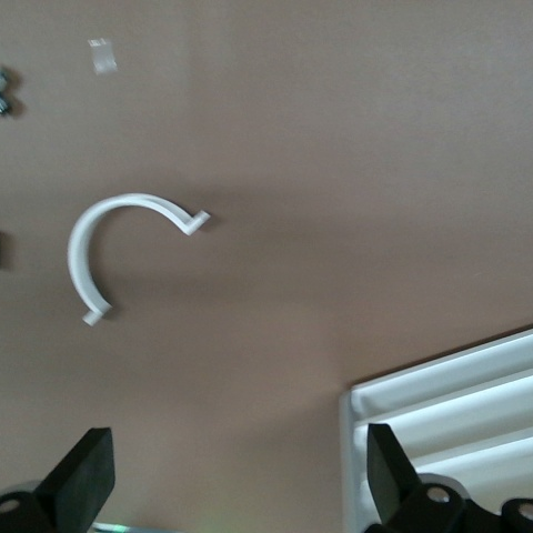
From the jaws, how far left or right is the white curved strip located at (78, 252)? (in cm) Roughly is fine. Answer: left 21 centimeters
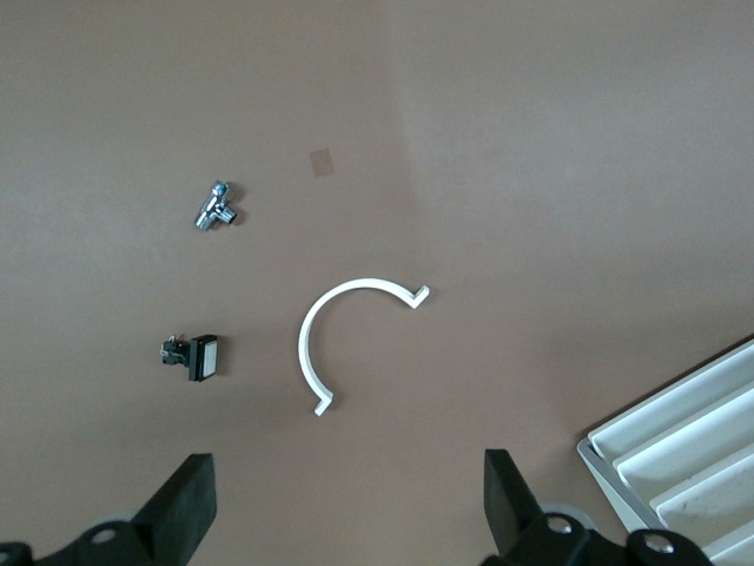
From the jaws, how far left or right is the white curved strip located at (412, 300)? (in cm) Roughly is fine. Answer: right 5 centimeters
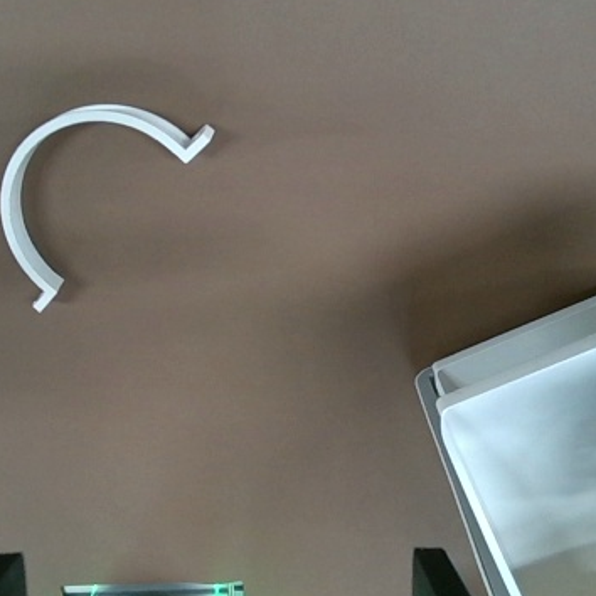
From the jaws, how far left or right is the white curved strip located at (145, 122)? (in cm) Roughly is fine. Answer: left 7 centimeters
